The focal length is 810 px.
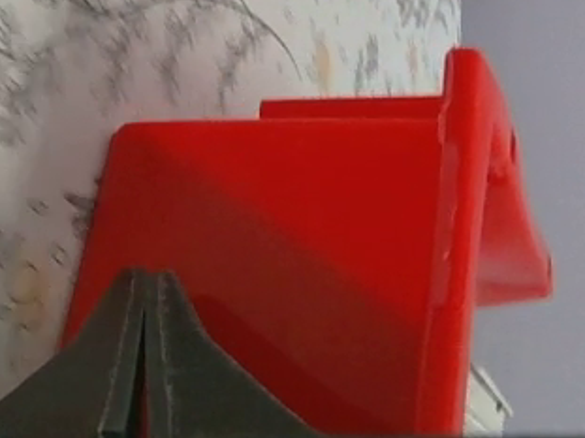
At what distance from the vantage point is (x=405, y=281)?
0.466 ft

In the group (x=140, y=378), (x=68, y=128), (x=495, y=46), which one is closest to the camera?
(x=140, y=378)

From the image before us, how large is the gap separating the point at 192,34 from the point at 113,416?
0.462ft

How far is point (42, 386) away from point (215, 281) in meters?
0.068

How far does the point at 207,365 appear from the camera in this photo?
0.095m

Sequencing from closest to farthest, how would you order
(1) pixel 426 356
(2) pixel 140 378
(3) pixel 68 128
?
(2) pixel 140 378
(1) pixel 426 356
(3) pixel 68 128

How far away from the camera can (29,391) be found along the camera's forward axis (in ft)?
0.279

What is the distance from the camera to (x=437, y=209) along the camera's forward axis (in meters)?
0.144

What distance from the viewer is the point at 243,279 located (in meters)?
0.152

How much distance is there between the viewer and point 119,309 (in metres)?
0.113

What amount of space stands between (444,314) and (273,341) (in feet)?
0.100

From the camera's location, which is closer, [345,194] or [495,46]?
[345,194]

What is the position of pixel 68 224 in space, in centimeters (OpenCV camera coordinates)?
(-4.5, 0.1, 15.8)

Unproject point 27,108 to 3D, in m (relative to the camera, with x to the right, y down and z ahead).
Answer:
(-0.050, -0.021, 0.145)

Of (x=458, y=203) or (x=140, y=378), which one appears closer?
(x=140, y=378)

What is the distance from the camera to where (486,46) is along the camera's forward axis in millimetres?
597

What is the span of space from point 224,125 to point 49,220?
0.041 meters

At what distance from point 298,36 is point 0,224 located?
152mm

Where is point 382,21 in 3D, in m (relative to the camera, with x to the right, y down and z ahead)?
(0.037, -0.085, 0.355)

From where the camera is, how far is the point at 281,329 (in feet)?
0.480

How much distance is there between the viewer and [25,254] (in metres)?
0.146
